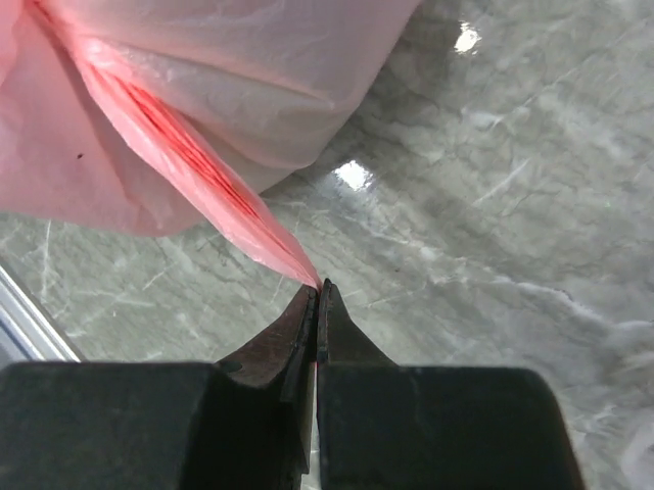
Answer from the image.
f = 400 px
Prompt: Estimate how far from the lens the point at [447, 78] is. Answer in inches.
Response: 6.9 inches.

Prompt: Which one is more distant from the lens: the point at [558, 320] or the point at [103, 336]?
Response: The point at [103, 336] is the farther one.

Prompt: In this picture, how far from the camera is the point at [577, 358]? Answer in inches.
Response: Its depth is about 7.1 inches.

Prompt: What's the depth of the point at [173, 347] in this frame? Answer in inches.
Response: It's 11.8 inches away.

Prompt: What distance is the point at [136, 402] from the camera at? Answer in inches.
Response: The point at [136, 402] sits about 1.3 inches away.

